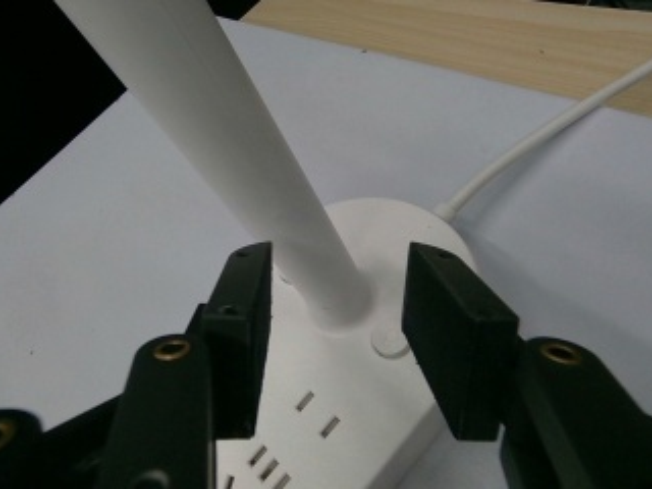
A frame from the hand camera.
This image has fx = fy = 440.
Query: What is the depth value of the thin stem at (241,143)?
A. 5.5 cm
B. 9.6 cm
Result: B. 9.6 cm
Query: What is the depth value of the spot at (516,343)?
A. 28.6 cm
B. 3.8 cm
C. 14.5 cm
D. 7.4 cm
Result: D. 7.4 cm
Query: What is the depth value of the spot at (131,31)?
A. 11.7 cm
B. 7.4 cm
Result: B. 7.4 cm
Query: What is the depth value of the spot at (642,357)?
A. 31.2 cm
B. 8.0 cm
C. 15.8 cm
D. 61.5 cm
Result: C. 15.8 cm
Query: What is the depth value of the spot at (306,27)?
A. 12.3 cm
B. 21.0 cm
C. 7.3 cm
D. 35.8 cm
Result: D. 35.8 cm
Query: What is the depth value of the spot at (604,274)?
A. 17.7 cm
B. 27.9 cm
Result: A. 17.7 cm
